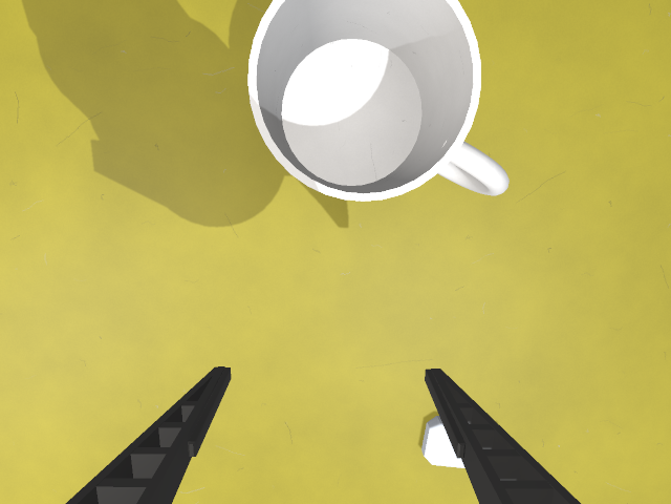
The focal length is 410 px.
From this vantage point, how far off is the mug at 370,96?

It's 8.9 in away.

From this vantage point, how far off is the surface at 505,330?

It's 10.1 in away.

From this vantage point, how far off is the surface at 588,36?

It's 8.8 in away.

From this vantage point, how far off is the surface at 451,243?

It's 9.7 in away.

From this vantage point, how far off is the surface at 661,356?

It's 10.4 in away.

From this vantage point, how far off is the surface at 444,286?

It's 9.9 in away.

